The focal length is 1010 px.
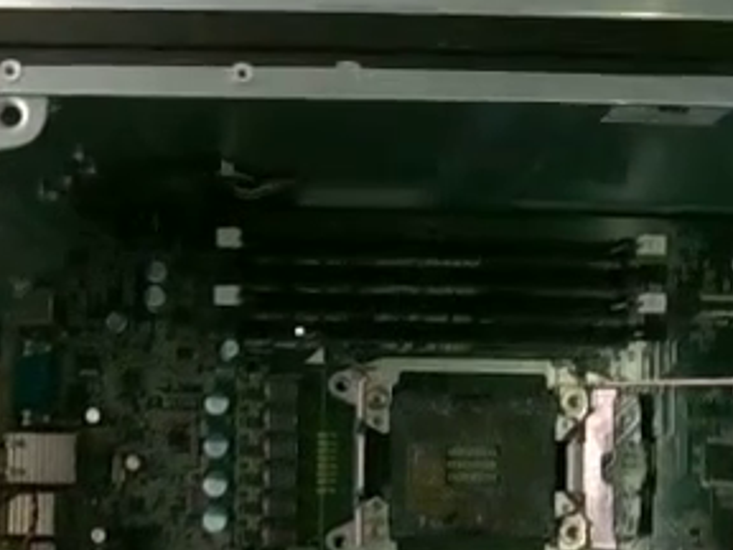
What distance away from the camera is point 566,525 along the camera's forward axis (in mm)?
355

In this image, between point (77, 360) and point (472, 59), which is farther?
point (77, 360)

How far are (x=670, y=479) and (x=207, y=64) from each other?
0.239 meters

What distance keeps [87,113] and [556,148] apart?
134 millimetres

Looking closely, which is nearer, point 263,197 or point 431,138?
point 431,138

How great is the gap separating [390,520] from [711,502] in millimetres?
117

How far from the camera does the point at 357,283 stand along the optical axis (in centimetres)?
36.8

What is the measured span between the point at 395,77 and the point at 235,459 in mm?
177

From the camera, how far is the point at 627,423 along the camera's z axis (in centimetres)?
37.1

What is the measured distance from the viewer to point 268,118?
0.248 meters

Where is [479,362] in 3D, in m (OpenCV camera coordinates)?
(0.040, 0.032, 0.367)

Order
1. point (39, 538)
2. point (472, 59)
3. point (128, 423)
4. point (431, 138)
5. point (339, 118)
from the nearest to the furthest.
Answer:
point (472, 59), point (339, 118), point (431, 138), point (39, 538), point (128, 423)

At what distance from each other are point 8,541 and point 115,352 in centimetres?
7.6

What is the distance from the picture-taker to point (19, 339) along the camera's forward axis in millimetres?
344

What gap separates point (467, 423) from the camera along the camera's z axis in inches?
14.27

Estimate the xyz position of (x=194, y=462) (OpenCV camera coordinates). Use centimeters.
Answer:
(-6.1, 6.7, 35.3)

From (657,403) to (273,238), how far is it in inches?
5.96

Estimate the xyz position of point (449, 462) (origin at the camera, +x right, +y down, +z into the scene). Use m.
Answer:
(0.029, 0.067, 0.360)

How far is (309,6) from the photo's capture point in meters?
0.403

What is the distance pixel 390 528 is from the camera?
13.89 inches

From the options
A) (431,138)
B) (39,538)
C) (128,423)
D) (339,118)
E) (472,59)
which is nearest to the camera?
(472,59)

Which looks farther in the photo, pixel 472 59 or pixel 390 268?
pixel 390 268

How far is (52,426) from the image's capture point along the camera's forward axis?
13.75 inches
